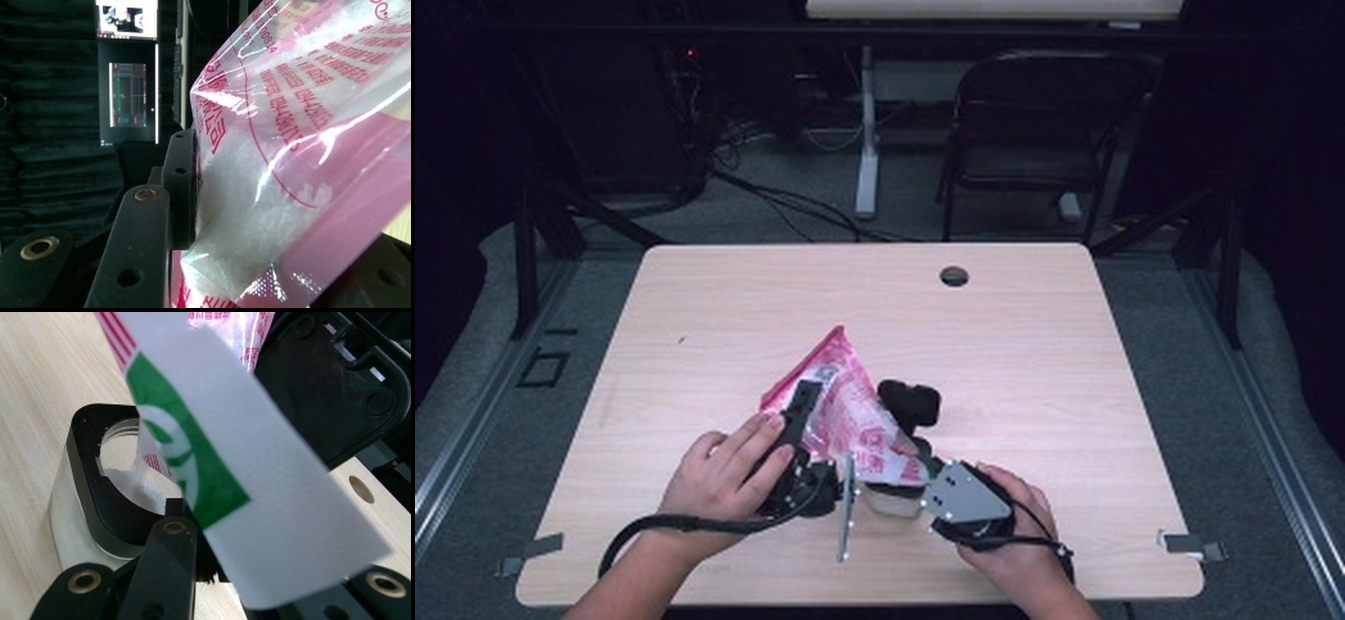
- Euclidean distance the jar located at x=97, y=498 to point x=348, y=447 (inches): 4
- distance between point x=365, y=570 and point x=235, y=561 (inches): 1
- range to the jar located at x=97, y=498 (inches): 4
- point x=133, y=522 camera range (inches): 4
